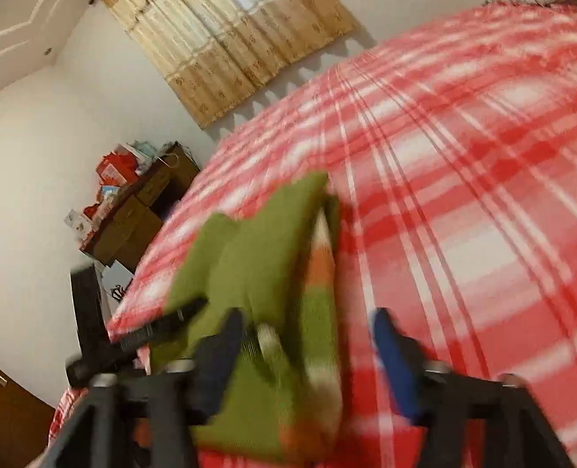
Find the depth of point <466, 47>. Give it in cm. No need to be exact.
I'd say 36 cm.
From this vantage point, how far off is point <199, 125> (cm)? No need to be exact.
About 210 cm.
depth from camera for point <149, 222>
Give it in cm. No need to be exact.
The camera is 173 cm from point <149, 222>.
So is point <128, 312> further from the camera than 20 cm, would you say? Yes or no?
yes
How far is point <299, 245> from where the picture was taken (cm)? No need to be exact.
I'd say 20 cm.
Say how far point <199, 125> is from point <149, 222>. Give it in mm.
Straight line: 946 mm.
